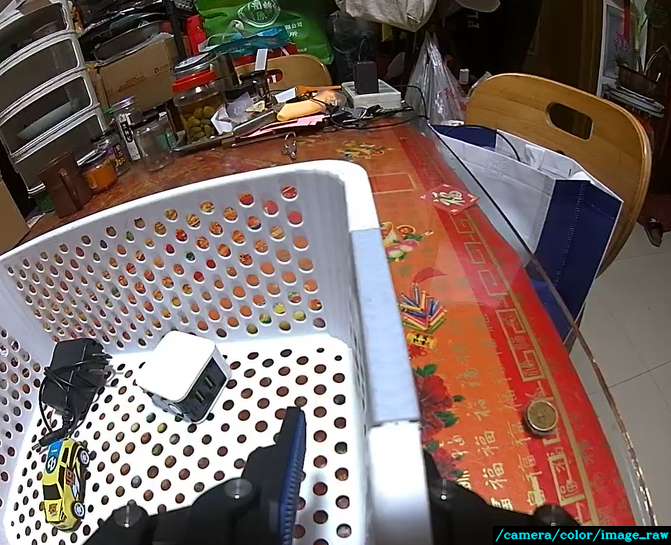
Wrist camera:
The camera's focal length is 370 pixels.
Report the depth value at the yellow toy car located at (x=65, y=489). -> About 14.8 cm
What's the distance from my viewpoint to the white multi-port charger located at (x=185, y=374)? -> About 19.3 cm
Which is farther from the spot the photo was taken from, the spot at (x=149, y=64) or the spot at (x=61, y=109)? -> The spot at (x=149, y=64)
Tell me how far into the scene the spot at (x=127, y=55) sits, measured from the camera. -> About 82.8 cm
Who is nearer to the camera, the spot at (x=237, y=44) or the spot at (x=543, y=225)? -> The spot at (x=543, y=225)
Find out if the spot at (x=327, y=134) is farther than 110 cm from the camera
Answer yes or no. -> No
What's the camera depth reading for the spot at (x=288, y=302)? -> About 22.7 cm
